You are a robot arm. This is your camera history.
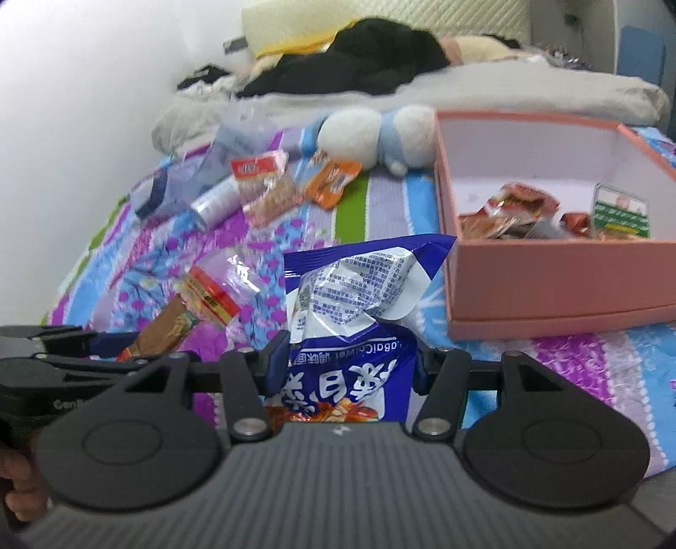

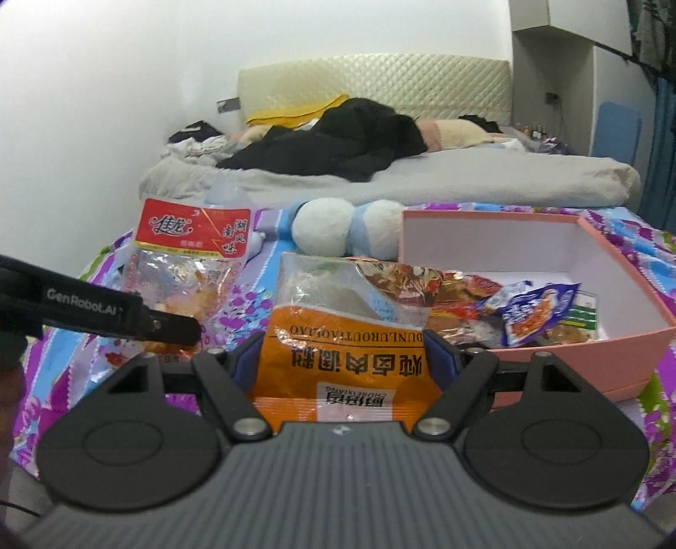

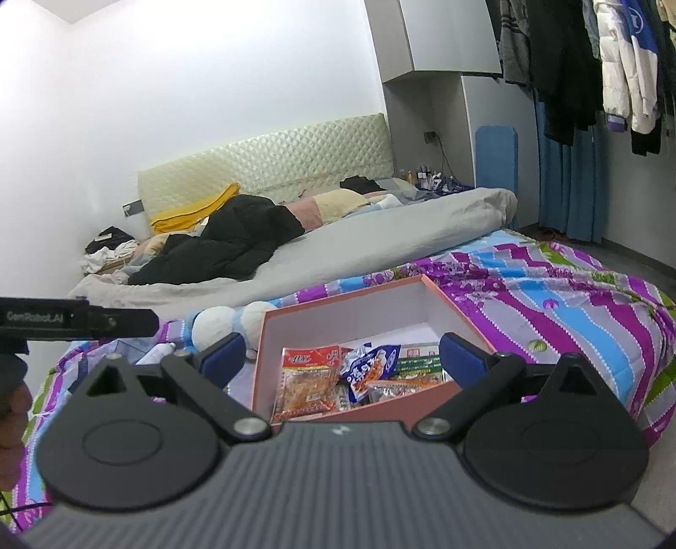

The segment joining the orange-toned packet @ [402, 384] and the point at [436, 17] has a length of 2.08 m.
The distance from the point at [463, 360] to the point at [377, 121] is 2.23 m.
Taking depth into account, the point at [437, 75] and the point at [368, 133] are 0.64 m apart.
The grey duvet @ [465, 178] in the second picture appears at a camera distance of 0.76 m.
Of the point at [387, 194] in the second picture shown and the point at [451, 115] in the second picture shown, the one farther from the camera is the point at [451, 115] in the second picture shown.
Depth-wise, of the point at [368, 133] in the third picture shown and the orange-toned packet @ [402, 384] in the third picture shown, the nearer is the orange-toned packet @ [402, 384] in the third picture shown.
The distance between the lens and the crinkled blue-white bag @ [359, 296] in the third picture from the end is 0.13 m.
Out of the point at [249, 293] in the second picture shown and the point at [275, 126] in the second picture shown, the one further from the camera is the point at [275, 126] in the second picture shown.
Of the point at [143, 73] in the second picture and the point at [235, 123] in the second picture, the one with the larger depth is the point at [235, 123] in the second picture.
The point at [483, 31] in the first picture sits 1.37 m from the camera.
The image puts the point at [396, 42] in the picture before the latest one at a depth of 1.63 m.
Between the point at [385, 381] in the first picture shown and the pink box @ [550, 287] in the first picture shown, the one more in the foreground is the point at [385, 381] in the first picture shown.
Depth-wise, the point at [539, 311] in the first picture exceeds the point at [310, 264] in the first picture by 0.08 m.
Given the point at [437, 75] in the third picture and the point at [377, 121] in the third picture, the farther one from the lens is the point at [377, 121] in the third picture.
